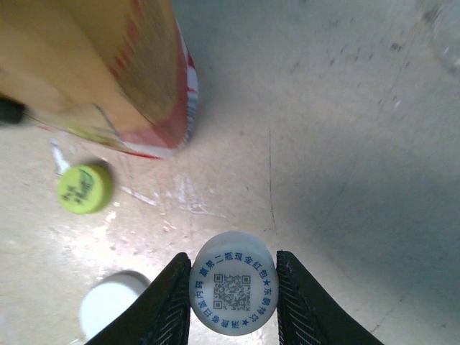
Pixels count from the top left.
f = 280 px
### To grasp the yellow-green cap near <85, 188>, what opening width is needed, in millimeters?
approx. 32 mm

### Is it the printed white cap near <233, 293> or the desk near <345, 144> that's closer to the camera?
the printed white cap

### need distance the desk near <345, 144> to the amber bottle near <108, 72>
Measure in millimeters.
approx. 138 mm

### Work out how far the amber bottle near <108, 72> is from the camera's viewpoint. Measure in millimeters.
approx. 68 mm

